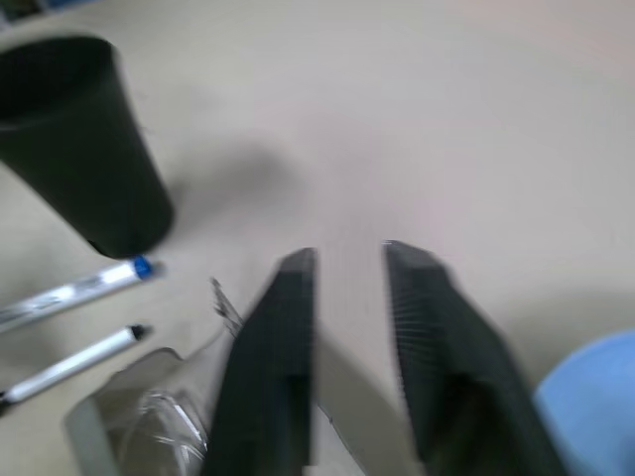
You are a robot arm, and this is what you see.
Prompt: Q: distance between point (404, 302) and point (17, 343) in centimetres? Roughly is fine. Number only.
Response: 26

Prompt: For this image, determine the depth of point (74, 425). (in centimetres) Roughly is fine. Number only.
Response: 17

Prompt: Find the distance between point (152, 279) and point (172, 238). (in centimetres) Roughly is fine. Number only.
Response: 3

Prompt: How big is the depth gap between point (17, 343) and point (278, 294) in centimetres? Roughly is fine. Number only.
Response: 16

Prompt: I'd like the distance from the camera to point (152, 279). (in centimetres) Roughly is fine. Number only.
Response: 25

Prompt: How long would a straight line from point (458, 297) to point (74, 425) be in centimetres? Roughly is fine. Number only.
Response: 18

